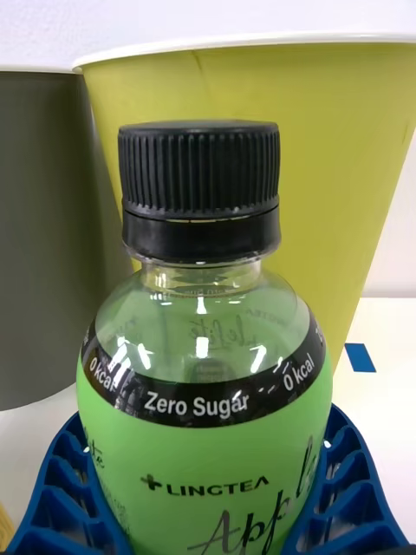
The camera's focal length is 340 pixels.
Comparing how far the surface at x=48, y=303 and the surface at x=161, y=154 are from the camera, the nearer is the surface at x=161, y=154.
The surface at x=26, y=371 lies at roughly 25.1 cm from the camera.
The distance from the surface at x=48, y=303 to the surface at x=263, y=387 is 20.5 cm.
From the surface at x=304, y=166 to the surface at x=26, y=371 it is 23.7 cm.
The photo places the surface at x=304, y=166 at a depth of 14.6 cm.
Looking at the surface at x=263, y=387 and the surface at x=254, y=95, the one further back is the surface at x=254, y=95.
In this image, the depth of the surface at x=387, y=267 is roughly 37.6 cm.
